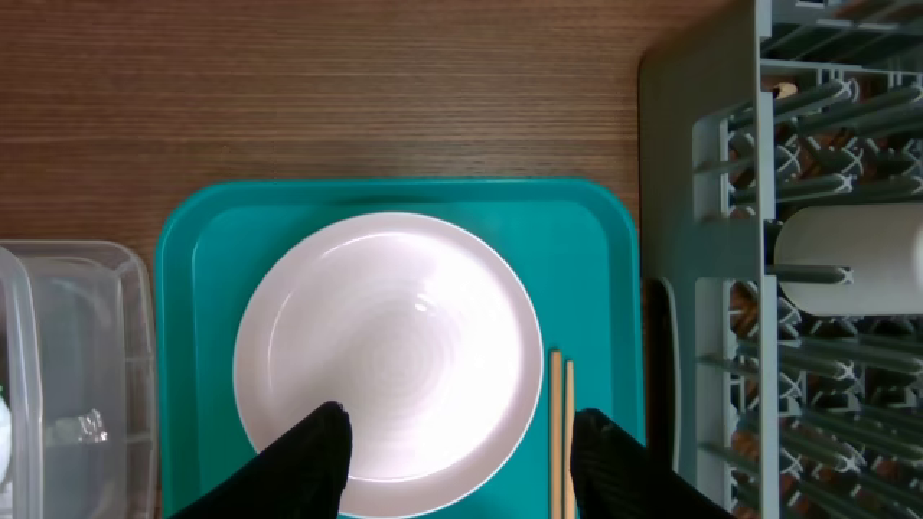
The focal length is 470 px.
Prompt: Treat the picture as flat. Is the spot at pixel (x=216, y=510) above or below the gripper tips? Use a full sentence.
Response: The spot at pixel (x=216, y=510) appears below the gripper tips in the picture.

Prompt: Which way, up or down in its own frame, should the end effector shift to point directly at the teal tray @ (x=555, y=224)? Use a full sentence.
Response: In the gripper frame, pointing straight at the teal tray @ (x=555, y=224) requires the gripper to move down.

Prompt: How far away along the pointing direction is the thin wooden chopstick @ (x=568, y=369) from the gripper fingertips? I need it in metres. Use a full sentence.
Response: The axial distance from the jaws to the thin wooden chopstick @ (x=568, y=369) is 0.183 m.

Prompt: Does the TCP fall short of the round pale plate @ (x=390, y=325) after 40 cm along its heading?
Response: no

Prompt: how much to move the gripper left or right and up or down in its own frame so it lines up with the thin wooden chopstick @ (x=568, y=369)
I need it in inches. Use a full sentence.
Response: The alignment correction needed for the thin wooden chopstick @ (x=568, y=369) in the gripper's frame is 2.9 in right and 5.3 in down.

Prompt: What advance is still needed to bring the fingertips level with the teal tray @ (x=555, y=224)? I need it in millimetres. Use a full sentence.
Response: Only counting the approach direction, the teal tray @ (x=555, y=224) is forward of the fingertip plane by 229 mm.

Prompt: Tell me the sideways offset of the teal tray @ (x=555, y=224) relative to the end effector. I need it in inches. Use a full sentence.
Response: Compared with the fingertips, the teal tray @ (x=555, y=224) sits off to the side by 2.5 in right.

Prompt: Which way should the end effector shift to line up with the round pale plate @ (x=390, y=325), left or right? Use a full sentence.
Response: To bring the tool in line with the round pale plate @ (x=390, y=325), nudge it left.

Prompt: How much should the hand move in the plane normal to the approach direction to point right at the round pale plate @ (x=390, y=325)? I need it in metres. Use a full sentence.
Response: To line the gripper up with the round pale plate @ (x=390, y=325) in its own frame, it should move 0.046 m left and 0.096 m down.

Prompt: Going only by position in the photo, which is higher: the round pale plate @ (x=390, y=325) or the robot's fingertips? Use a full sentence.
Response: In the photo, the round pale plate @ (x=390, y=325) appears higher than the robot's fingertips.

